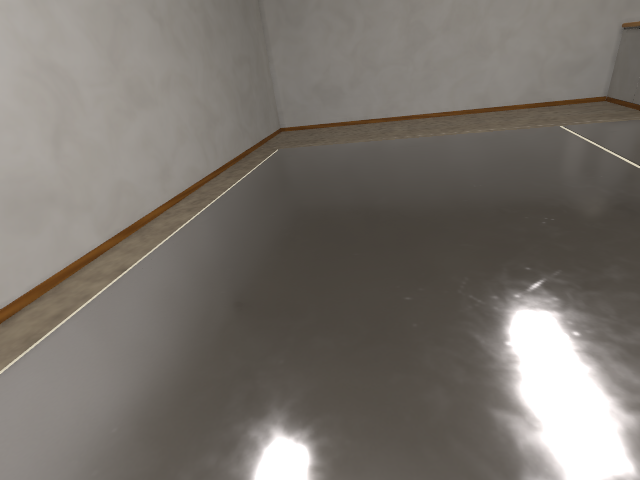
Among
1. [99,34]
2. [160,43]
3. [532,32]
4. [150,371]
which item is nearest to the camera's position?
[150,371]

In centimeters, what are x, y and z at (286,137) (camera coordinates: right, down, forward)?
(-49.9, -152.5, 504.7)

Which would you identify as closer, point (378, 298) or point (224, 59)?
point (378, 298)

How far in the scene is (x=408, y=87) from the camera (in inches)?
189.78

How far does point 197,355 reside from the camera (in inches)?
8.56

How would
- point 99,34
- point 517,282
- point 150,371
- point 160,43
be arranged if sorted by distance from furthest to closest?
point 160,43
point 99,34
point 517,282
point 150,371

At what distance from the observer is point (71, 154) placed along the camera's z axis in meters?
2.081

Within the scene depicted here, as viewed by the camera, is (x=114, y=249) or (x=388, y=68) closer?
(x=114, y=249)

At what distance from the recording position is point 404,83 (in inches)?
189.25

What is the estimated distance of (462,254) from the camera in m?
0.280

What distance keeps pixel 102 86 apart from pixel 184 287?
265.2 centimetres

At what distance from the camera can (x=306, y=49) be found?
4.868 metres

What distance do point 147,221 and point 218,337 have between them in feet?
9.078

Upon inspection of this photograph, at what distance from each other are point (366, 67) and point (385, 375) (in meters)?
5.307

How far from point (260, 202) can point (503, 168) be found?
322 millimetres

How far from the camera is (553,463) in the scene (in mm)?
138

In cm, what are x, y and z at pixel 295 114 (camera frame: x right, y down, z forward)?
(-38.6, -198.0, 534.9)

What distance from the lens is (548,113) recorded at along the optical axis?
165.37 inches

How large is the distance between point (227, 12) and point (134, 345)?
465.2 centimetres

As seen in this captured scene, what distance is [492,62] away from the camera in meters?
4.464

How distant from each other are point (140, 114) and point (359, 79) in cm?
330.1

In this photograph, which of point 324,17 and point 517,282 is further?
point 324,17

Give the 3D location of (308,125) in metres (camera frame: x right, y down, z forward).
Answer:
(-0.182, -1.816, 5.379)
